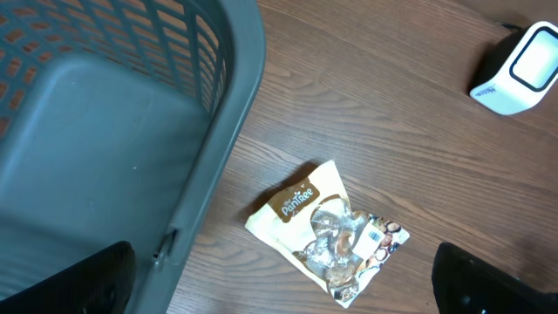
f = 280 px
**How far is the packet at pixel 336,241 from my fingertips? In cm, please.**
Roughly 34.2 cm.

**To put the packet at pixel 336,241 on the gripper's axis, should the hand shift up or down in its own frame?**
Down.

